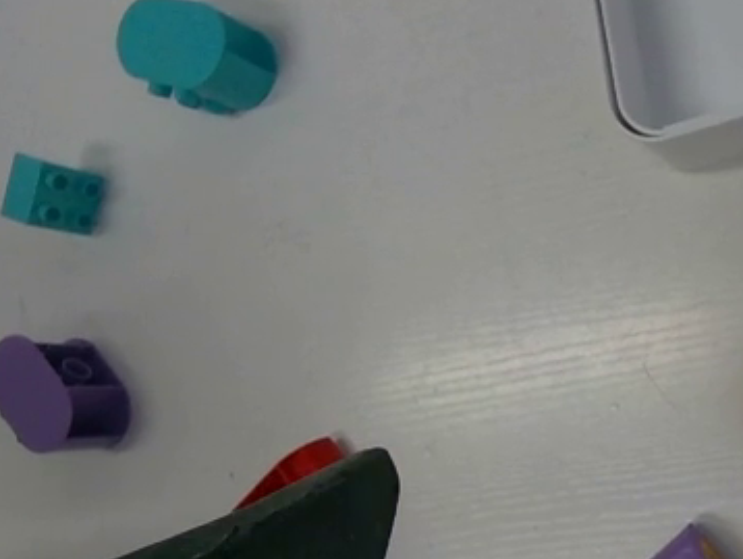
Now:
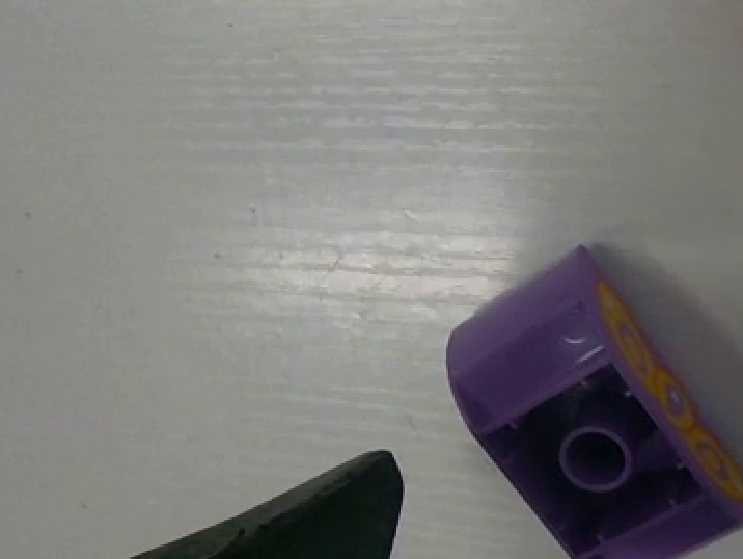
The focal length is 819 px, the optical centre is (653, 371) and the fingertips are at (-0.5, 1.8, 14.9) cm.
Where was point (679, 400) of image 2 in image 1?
out of view
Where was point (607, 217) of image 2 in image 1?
[700, 508]
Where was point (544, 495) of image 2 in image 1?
out of view
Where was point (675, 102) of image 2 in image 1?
[722, 452]
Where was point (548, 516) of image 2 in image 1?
out of view
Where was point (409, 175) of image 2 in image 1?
[609, 501]
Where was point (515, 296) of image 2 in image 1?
[662, 549]
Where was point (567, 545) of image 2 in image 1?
out of view
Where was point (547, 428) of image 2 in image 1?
out of view
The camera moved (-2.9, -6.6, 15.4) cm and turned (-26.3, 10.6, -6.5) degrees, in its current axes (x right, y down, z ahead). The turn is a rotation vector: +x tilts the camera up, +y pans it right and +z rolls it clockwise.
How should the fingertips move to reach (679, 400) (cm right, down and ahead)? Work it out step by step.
Match in image 1: out of view, so can't triangulate
Estimated depth ≈ 15.2 cm
Right of the camera = (x − centre x) × depth ÷ focal length = (679 − 653) × 15.2 ÷ 819 = 0.5 cm
Down from the camera = (y − centre y) × depth ÷ focal length = (400 − 371) × 15.2 ÷ 819 = 0.5 cm
Offset = (right, down, depth) − fingertips = (0.5, 0.5, 15.2) − (-0.5, 1.8, 14.9) = (1.0, -1.3, 0.3) cm
Between the fingers? maybe
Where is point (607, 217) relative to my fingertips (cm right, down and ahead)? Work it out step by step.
Match in image 1: (700, 508)
Lens distortion: small
With the camera's turn undone = (700, 508) rotated by (26.3, -10.6, 6.5) degrees = (550, 119)
Disparity in y = 119 − 217 = -98 px
Pixels from centre = 119 − 371 = -252 px
Depth = (focal length × move down − pixels from centre × move ahead) ÷ disparity = (819 × (-6.6) − (-252) × 15.4) ÷ (-98) = (-5405.4 − (-3880.8)) ÷ (-98) = -1524.6 ÷ (-98) = 15.6 cm
Right of the camera = (x − centre x) × depth ÷ focal length = (607 − 653) × 15.6 ÷ 819 = -0.9 cm
Down from the camera = (y − centre y) × depth ÷ focal length = (217 − 371) × 15.6 ÷ 819 = -2.9 cm
Offset = (right, down, depth) − fingertips = (-0.9, -2.9, 15.6) − (-0.5, 1.8, 14.9) = (-0.4, -4.7, 0.7) cm
Between the fingers? no
